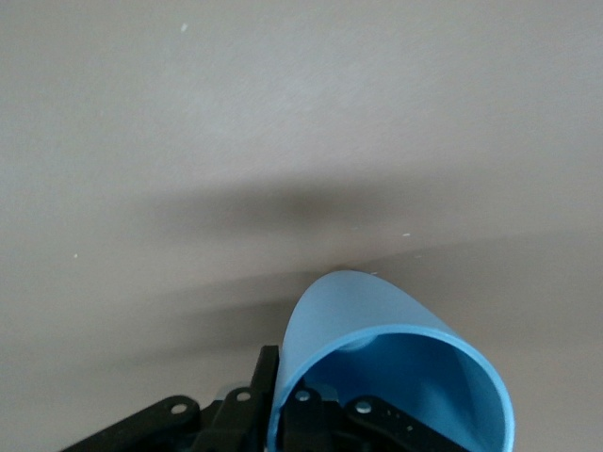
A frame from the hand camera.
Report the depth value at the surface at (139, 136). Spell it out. Two hundred eleven millimetres.
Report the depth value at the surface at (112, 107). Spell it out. Two hundred seven millimetres.
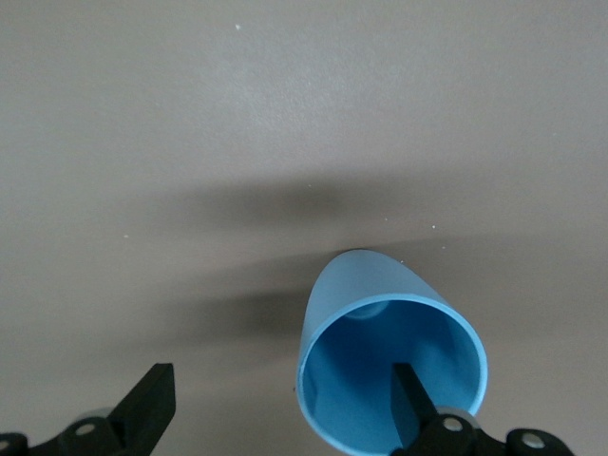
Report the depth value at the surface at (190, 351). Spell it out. Two hundred seventy-five millimetres.
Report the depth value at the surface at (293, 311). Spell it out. Two hundred sixty-eight millimetres.
